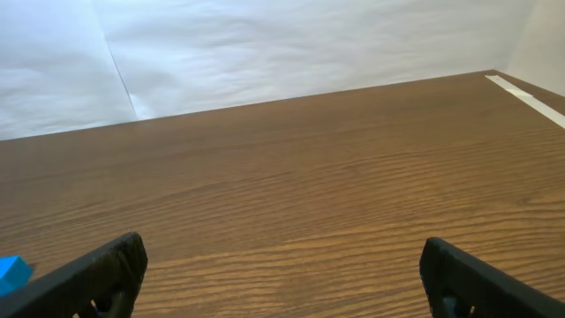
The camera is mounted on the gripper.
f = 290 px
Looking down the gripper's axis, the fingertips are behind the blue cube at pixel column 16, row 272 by 9 centimetres.
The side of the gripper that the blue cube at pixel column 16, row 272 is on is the left.
